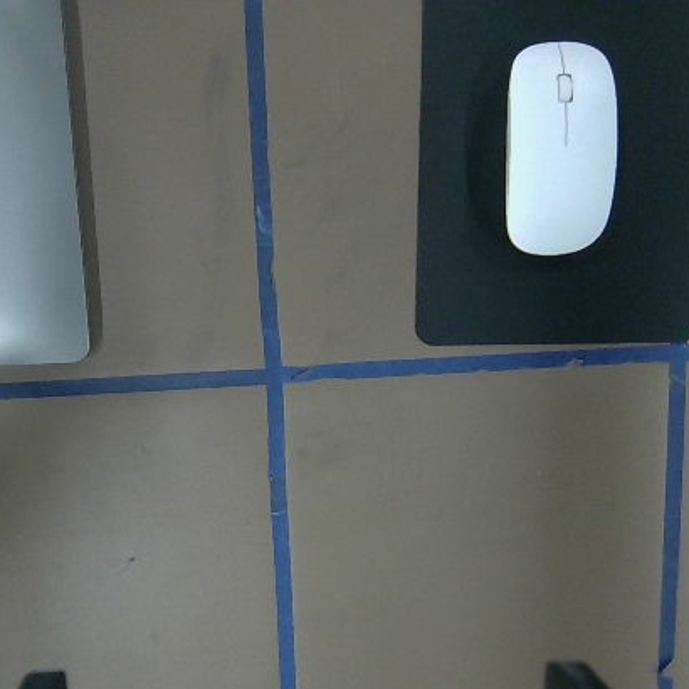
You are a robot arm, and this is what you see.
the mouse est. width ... 2 inches
